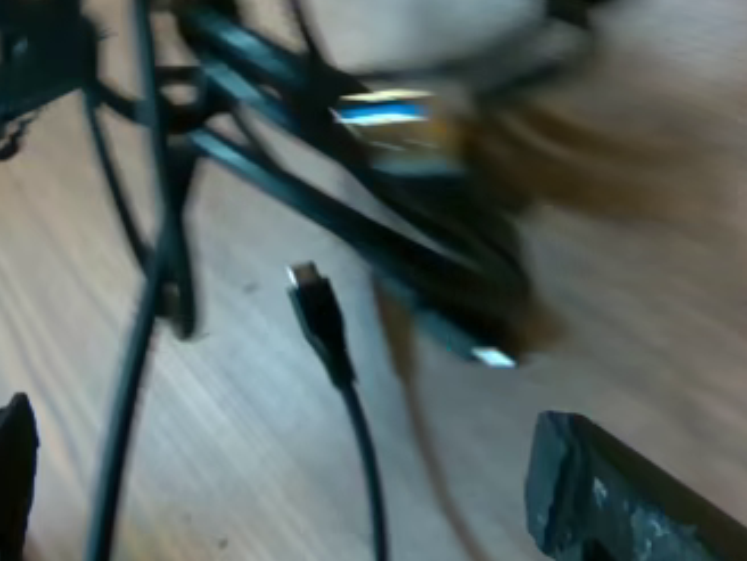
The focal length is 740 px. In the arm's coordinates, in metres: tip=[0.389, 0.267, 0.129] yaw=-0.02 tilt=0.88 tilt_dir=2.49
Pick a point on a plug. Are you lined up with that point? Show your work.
Plug: at (313, 295)
Spot straight below the gripper: (663, 328)
Offset right in the image ≈ -0.114 m
Offset up in the image ≈ 0.000 m
Image right, in the arm's axes = (cos(yaw), sin(yaw)) = (cos(-0.02), sin(-0.02)) = (1.000, -0.020)
Image up, in the arm's axes = (-sin(yaw), cos(yaw)) = (0.020, 1.000)
Move = offset right * image right + offset up * image up = -0.114 * (1.000, -0.020) + 0.000 * (0.020, 1.000) = (-0.114, 0.002) m
New position = tip + move = (0.389, 0.267) + (-0.114, 0.002) = (0.275, 0.269) m
Distance to move = sqrt((-0.114)^2 + 0.002^2) = 0.114 m
Lined up (within 0.02 m)? 0.114 >= 0.02, so no
